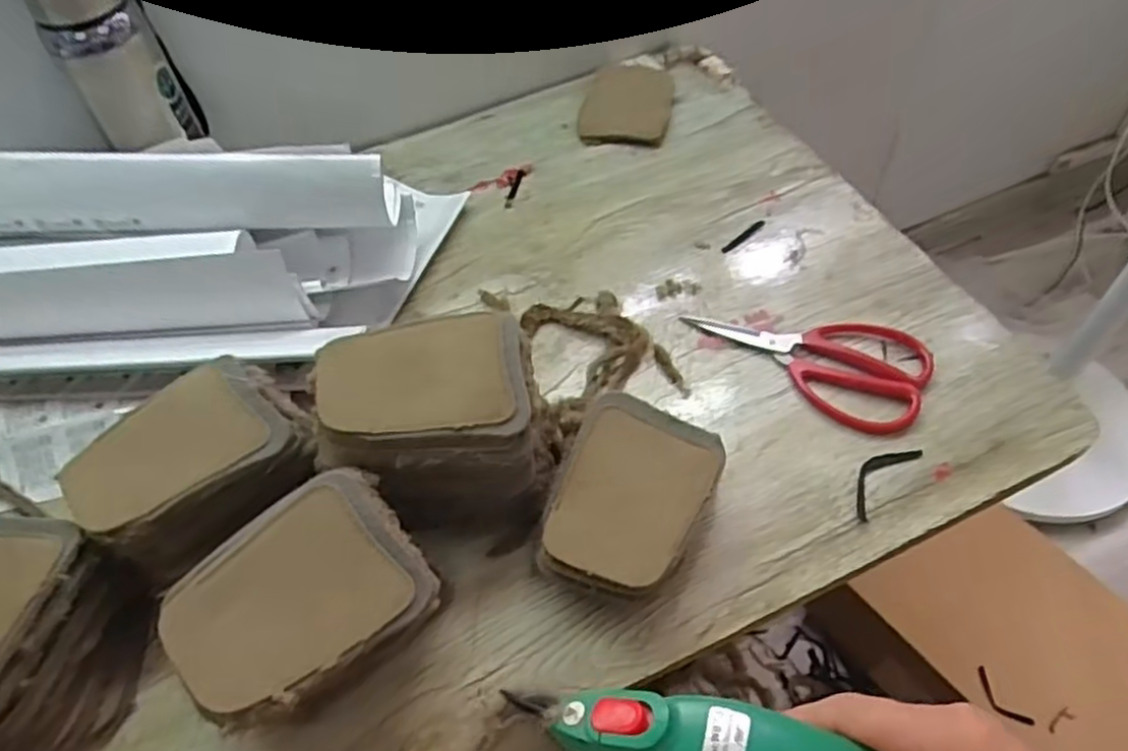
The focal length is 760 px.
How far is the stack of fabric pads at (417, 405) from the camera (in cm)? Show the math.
Edge pixels: (315, 417), (544, 417)
Physical size ≈ 15.1 cm
Size in pixels = 544 − 315 = 229 px
Depth = focal length × physical size ÷ size in pixels = 760 × 15.1 ÷ 229 = 50.1 cm
